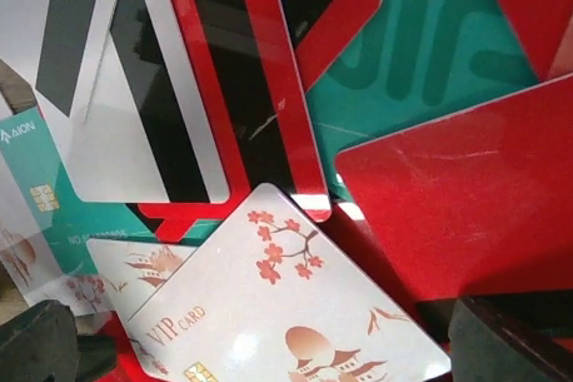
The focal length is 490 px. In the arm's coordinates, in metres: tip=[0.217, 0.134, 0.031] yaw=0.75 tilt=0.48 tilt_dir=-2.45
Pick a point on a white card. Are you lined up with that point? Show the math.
White card: pixel (267, 314)
Where the gripper would land: (297, 282)
Error right in the image ≈ -0.009 m
Error up in the image ≈ -0.014 m
Image right, in the arm's axes = (cos(yaw), sin(yaw)) = (cos(0.75), sin(0.75)) = (0.732, 0.682)
Image up, in the arm's axes = (-sin(yaw), cos(yaw)) = (-0.682, 0.732)
Move = error right × image right + error up × image up = -0.009 × (0.732, 0.682) + (-0.014) × (-0.682, 0.732) = (0.003, -0.016) m
Target = tip + move = (0.217, 0.134) + (0.003, -0.016) = (0.220, 0.118) m
Length of the move = √(0.003² + (-0.016)²) = 0.016 m
Lined up (within 0.02 m)? 0.016 < 0.02, so yes
